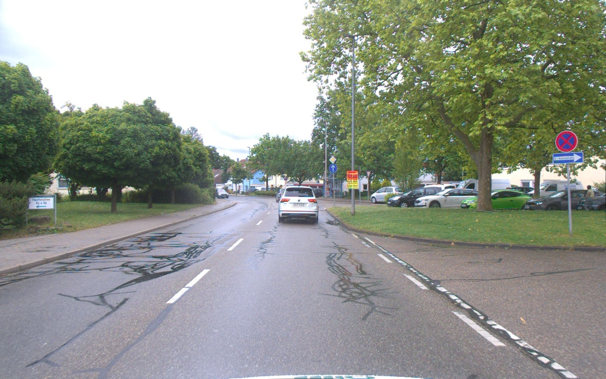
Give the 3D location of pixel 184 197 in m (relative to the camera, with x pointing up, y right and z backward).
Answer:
(-0.90, -10.46, -43.25)

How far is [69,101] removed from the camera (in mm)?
37988

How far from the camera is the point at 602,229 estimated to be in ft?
50.1

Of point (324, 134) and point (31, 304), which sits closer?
point (31, 304)

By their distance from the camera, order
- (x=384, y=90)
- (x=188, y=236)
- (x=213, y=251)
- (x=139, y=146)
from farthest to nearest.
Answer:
(x=384, y=90), (x=139, y=146), (x=188, y=236), (x=213, y=251)

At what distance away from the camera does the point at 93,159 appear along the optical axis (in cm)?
2464

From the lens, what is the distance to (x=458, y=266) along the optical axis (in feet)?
35.7

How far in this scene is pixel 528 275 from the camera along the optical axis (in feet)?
31.8

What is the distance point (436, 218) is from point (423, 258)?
8.00 meters

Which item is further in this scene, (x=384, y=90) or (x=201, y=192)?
(x=201, y=192)

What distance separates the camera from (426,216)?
68.4ft

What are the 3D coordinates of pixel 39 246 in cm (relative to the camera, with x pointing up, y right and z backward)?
(-155, -726, -1379)

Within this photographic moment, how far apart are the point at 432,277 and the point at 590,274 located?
3143 millimetres

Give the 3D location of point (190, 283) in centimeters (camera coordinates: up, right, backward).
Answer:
(-155, -198, -859)

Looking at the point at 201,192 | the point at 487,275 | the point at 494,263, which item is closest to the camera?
the point at 487,275

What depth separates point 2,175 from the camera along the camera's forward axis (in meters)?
17.7

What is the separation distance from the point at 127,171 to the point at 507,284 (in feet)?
68.7

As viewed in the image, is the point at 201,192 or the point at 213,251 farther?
the point at 201,192

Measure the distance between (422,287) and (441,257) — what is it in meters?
3.76

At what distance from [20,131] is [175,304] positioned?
45.7 ft

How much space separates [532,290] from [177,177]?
2809 cm

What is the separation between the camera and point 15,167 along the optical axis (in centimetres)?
1791

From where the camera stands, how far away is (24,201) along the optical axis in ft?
51.6
